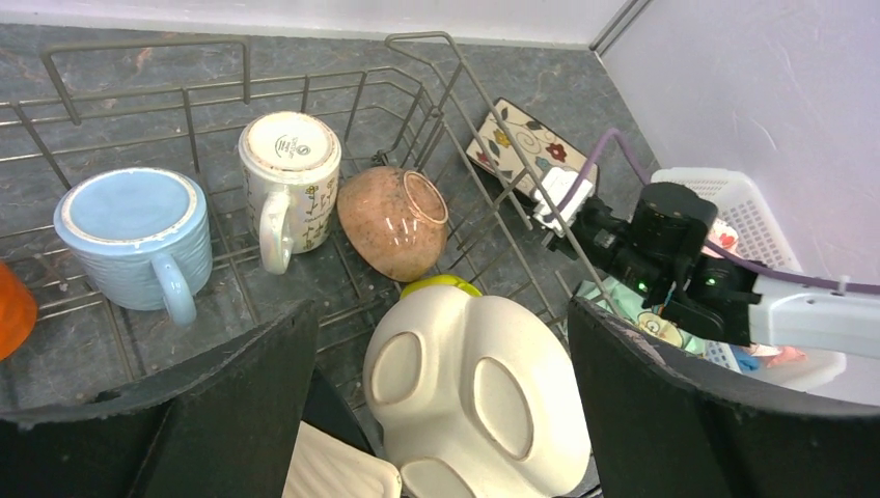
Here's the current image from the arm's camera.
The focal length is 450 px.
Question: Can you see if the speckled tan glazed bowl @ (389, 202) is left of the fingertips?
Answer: Yep

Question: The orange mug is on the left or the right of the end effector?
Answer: From what I can see, left.

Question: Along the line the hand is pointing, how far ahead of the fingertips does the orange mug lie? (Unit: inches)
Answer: 4.1 inches from the fingertips.

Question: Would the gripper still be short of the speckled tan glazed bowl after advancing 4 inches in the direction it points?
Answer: Yep

